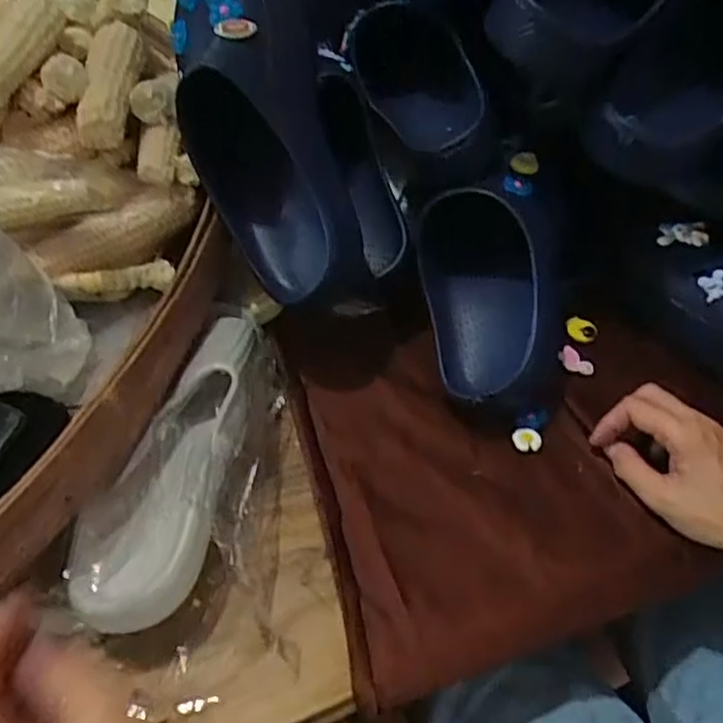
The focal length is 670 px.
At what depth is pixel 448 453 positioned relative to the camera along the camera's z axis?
20.14 inches

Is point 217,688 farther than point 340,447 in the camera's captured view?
No

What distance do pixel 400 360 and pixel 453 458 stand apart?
0.114m

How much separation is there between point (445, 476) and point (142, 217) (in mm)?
314

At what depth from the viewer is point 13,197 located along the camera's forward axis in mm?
488

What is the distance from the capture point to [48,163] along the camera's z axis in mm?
478

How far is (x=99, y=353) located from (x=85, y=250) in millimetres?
83

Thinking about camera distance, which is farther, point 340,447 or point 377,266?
point 377,266

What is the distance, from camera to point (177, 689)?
1.295 ft

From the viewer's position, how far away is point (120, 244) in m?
0.546

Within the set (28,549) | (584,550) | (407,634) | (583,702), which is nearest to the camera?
(28,549)

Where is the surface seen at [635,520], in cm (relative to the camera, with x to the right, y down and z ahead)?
(18.8, 10.8, 45.7)

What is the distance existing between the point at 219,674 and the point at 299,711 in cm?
5.2

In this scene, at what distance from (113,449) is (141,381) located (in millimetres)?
52

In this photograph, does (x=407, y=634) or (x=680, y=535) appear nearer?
(x=407, y=634)

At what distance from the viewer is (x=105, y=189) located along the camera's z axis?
0.516 meters

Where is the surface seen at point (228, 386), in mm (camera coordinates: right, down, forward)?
(-88, 16, 450)

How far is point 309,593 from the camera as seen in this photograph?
439 millimetres

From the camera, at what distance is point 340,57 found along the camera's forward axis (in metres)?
0.590

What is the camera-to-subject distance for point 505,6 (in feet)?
1.687

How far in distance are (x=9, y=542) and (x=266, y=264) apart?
0.268 metres

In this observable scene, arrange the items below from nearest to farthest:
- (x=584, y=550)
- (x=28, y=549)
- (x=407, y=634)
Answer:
(x=28, y=549)
(x=407, y=634)
(x=584, y=550)

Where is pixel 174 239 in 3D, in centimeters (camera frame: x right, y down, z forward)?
(-15.6, -10.2, 56.6)
